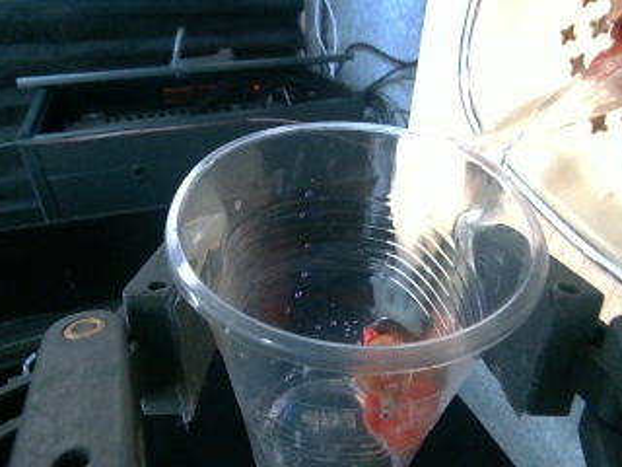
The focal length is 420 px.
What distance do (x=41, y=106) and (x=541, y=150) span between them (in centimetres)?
156.1

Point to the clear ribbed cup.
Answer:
(348, 292)

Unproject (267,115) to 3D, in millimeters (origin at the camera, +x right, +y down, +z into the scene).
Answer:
(-140, -374, 1339)

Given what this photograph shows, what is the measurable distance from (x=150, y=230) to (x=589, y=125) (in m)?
1.150

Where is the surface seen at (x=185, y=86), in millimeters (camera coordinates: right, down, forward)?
(-542, -633, 1805)

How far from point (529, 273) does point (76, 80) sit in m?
1.481

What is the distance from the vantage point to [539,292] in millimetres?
74

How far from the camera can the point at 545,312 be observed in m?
0.076

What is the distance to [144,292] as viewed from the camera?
2.93 inches

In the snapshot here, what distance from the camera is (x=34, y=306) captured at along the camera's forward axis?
113.6 cm

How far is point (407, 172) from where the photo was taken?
0.385ft

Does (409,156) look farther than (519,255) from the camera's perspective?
Yes

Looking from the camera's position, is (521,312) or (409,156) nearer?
(521,312)

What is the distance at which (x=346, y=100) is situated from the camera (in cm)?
149.8

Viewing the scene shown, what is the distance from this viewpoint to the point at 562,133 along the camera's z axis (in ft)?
0.517

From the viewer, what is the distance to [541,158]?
0.166 metres

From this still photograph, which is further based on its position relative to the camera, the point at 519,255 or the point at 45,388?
the point at 519,255

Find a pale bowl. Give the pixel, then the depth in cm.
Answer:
[572,209], 15.5 cm

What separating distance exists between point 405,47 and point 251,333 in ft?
4.849
